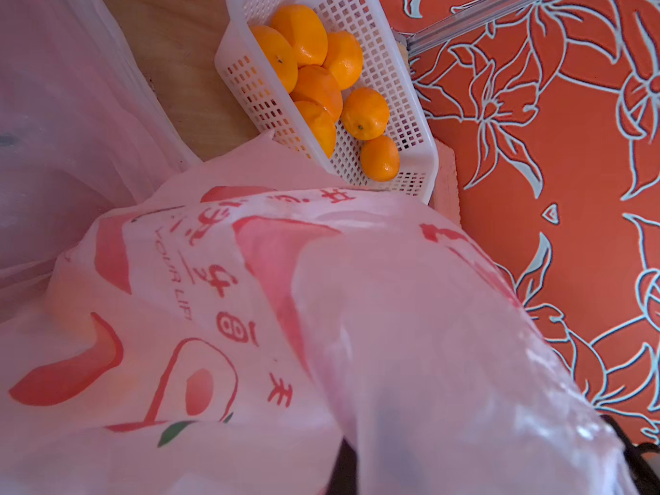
The spot at pixel x=16, y=148 vs the spot at pixel x=386, y=95: is the first one farther from the camera?
no
The spot at pixel x=536, y=214 vs the spot at pixel x=649, y=200: is the first one farther from the camera?
yes
The spot at pixel x=629, y=87 vs the spot at pixel x=252, y=129: is the first one farther from the camera?
yes
Estimate how far from the lens the spot at pixel x=560, y=21 is. I need it in millimetres. Answer in a sentence.
The depth is 579 mm.
